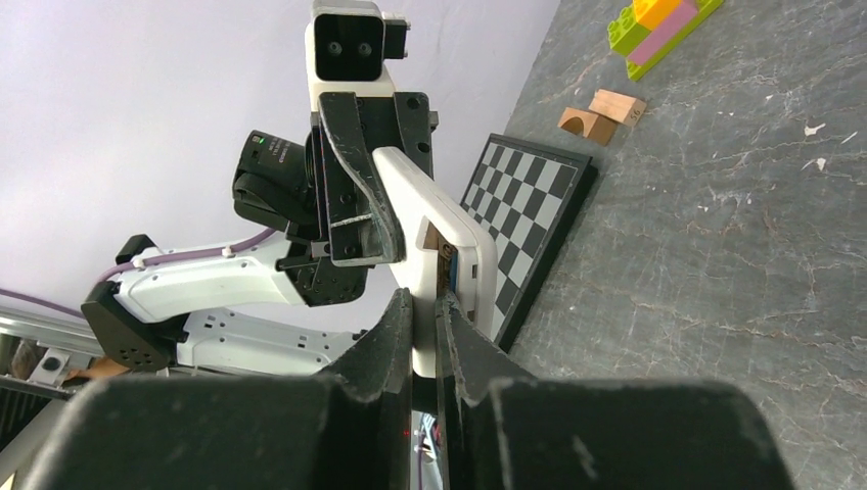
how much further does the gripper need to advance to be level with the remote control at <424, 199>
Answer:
Approx. 0.035 m.
